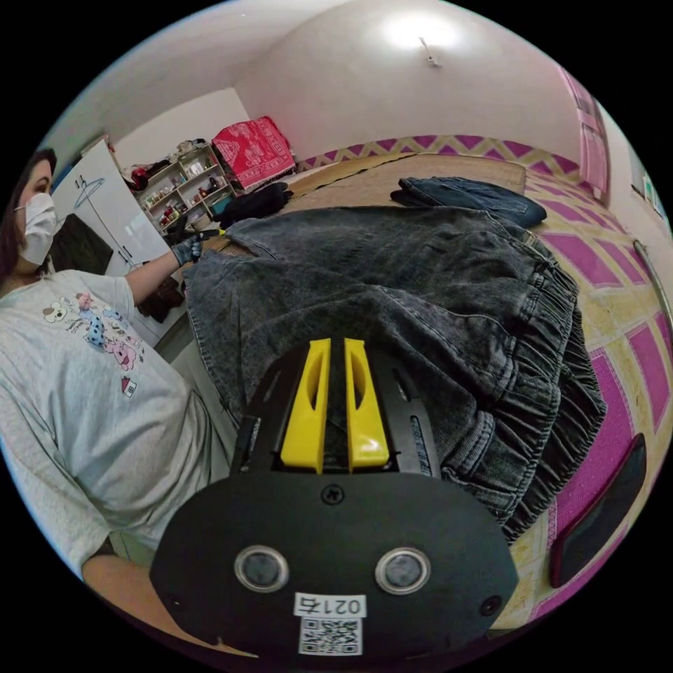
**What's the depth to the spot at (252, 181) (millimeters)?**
1975 millimeters

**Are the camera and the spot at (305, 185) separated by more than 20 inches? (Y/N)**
Y

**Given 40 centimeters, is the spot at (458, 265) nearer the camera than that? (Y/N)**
Y

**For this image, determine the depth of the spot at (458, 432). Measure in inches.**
4.6 inches

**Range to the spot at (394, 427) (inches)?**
2.7 inches

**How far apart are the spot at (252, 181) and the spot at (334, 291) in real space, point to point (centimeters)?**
290.2 centimeters

